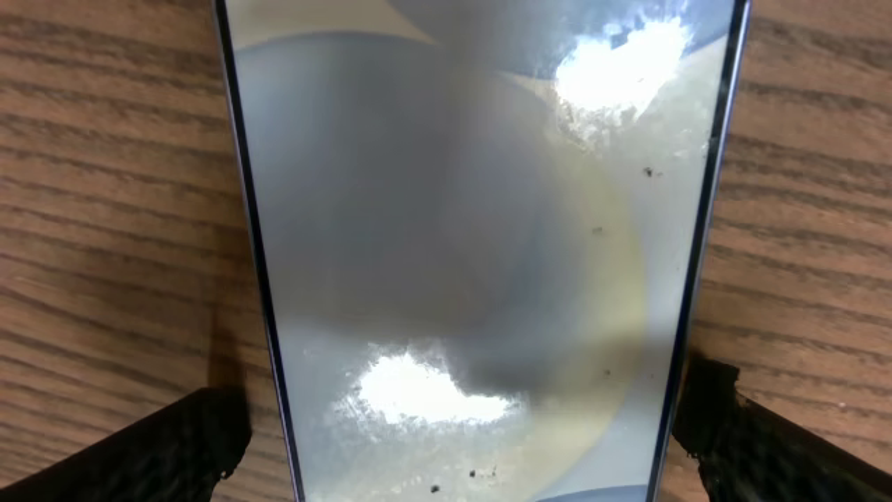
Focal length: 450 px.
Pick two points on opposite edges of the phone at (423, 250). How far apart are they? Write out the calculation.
Actual span: about 8.0 cm
Edges: (254, 250), (703, 250)
Span in pixels = 703 - 254 = 449 px
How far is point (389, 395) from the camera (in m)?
0.089
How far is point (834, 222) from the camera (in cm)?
8.3
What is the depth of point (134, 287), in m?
0.087
